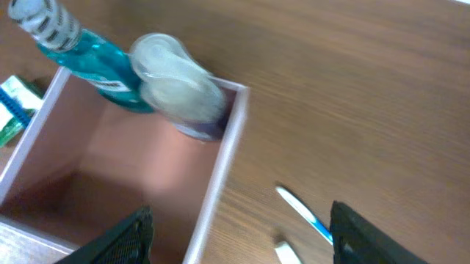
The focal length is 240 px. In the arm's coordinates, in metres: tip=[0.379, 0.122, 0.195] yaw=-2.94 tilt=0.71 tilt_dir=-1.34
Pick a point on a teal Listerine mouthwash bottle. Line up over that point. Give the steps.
Teal Listerine mouthwash bottle: pixel (70, 45)
Where the gripper would land: (237, 205)
Offset right in the image ≈ -0.131 m
Offset up in the image ≈ 0.124 m
Image right, in the arm's axes = (cos(yaw), sin(yaw)) = (cos(-2.94), sin(-2.94)) = (-0.980, -0.200)
Image up, in the arm's axes = (-sin(yaw), cos(yaw)) = (0.200, -0.980)
Move = offset right × image right + offset up × image up = -0.131 × (-0.980, -0.200) + 0.124 × (0.200, -0.980) = (0.153, -0.095) m
Target = tip + move = (0.379, 0.122) + (0.153, -0.095) = (0.532, 0.027) m
Length of the move = √(0.153² + (-0.095)²) = 0.180 m
Lined up already (within 0.02 m)? 0.180 ≥ 0.02, so no
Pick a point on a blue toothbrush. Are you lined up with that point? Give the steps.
Blue toothbrush: pixel (291, 199)
Where the gripper would land: (237, 205)
Offset right in the image ≈ 0.065 m
Offset up in the image ≈ 0.008 m
Image right, in the arm's axes = (cos(yaw), sin(yaw)) = (cos(-2.94), sin(-2.94)) = (-0.980, -0.200)
Image up, in the arm's axes = (-sin(yaw), cos(yaw)) = (0.200, -0.980)
Move = offset right × image right + offset up × image up = 0.065 × (-0.980, -0.200) + 0.008 × (0.200, -0.980) = (-0.062, -0.021) m
Target = tip + move = (0.379, 0.122) + (-0.062, -0.021) = (0.317, 0.101) m
Length of the move = √((-0.062)² + (-0.021)²) = 0.065 m
Lined up (within 0.02 m)? 0.065 ≥ 0.02, so no
